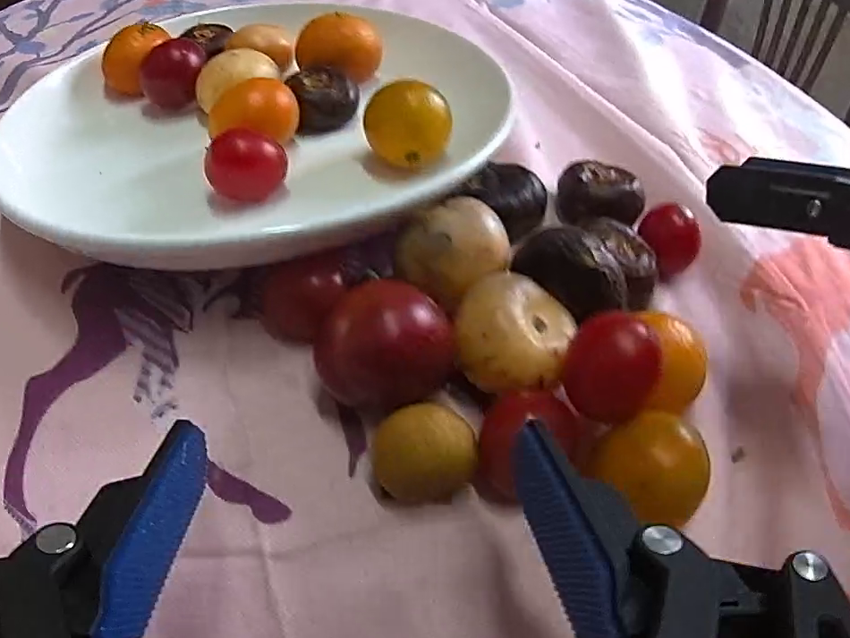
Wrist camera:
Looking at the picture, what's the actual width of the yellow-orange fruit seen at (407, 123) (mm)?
approximately 38 millimetres
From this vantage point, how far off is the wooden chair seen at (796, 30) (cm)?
approximately 62.8 centimetres
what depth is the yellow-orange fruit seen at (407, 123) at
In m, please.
approximately 0.215 metres
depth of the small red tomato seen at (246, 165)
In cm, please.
approximately 20.4 centimetres
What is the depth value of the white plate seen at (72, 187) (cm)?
approximately 22.7 centimetres
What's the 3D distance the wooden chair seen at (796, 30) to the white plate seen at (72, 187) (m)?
approximately 1.037 metres
